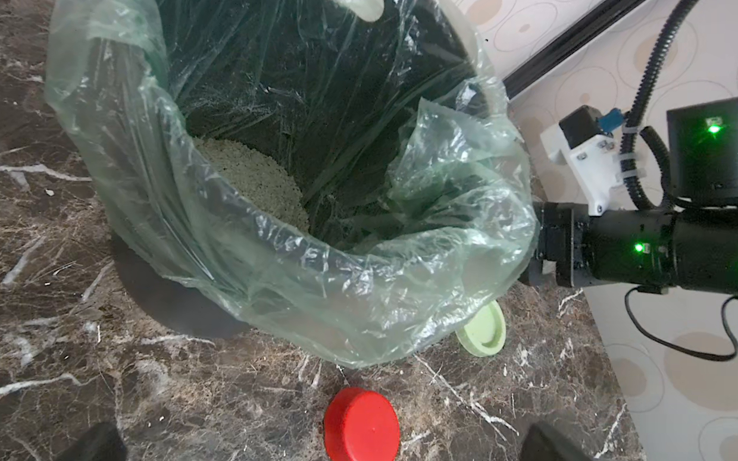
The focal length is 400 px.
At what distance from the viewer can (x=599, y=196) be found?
39.0cm

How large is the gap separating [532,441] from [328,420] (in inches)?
12.57

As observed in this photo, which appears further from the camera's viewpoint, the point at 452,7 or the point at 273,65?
the point at 273,65

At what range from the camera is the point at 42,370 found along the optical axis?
0.267m

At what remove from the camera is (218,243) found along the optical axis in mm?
147

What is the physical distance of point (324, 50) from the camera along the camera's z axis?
0.947ft

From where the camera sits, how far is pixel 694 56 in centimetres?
66.4

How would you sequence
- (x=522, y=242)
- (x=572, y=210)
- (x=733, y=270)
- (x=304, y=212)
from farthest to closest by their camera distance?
(x=304, y=212), (x=572, y=210), (x=733, y=270), (x=522, y=242)

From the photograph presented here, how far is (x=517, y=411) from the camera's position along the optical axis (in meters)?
0.539

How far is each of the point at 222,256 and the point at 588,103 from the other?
80.2 cm

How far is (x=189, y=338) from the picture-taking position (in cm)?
33.3

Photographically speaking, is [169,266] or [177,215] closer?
[177,215]

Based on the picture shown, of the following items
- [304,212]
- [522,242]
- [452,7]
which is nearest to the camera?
[522,242]

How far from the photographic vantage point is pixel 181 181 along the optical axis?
0.130 meters

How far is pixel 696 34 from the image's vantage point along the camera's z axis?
661 millimetres

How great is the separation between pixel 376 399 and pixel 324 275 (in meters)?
0.281

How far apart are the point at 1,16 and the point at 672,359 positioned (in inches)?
38.17

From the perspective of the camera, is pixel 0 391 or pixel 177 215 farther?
pixel 0 391

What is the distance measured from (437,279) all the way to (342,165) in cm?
19.1

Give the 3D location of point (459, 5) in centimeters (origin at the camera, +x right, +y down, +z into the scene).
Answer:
(13.7, -33.2, 64.0)

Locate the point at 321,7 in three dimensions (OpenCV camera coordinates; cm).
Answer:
(-3.3, -14.0, 26.1)

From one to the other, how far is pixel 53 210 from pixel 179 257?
216mm

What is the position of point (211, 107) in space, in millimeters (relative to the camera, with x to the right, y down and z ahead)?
(-137, -100, 328)
